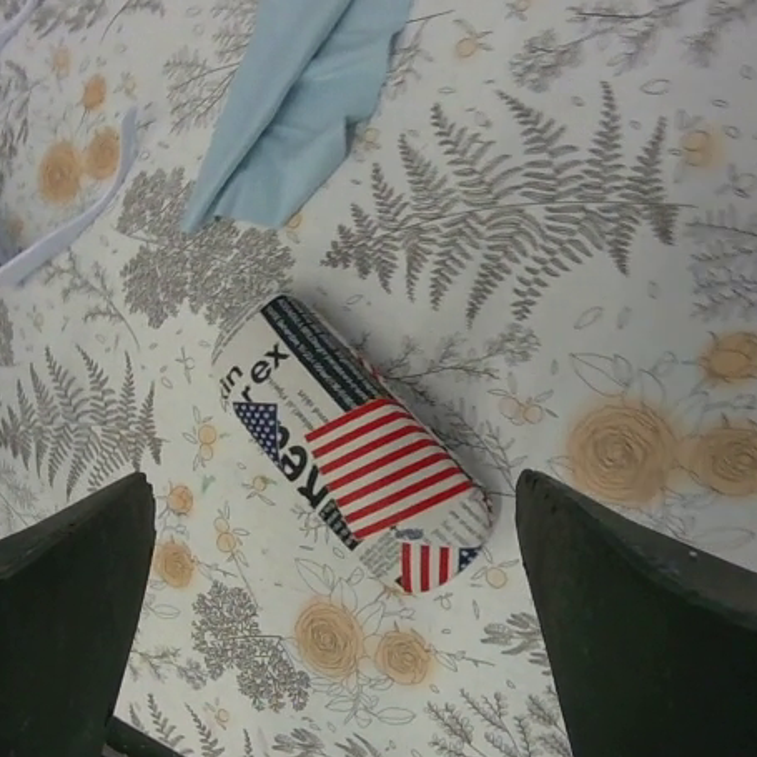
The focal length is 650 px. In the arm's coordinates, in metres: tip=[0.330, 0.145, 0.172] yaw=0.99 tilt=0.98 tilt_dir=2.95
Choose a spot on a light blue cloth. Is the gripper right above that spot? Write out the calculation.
Light blue cloth: at (311, 70)
Where the gripper would land: (512, 451)
Gap right in the image ≈ -0.093 m
Gap up in the image ≈ 0.187 m
Image right, in the arm's axes = (cos(yaw), sin(yaw)) = (cos(0.99), sin(0.99)) = (0.549, 0.836)
Image up, in the arm's axes = (-sin(yaw), cos(yaw)) = (-0.836, 0.549)
Move = gap right × image right + gap up × image up = -0.093 × (0.549, 0.836) + 0.187 × (-0.836, 0.549) = (-0.207, 0.025) m
Target = tip + move = (0.330, 0.145) + (-0.207, 0.025) = (0.123, 0.170) m
Distance to move = √((-0.207)² + 0.025²) = 0.209 m
Lined up (within 0.02 m)? 0.209 ≥ 0.02, so no
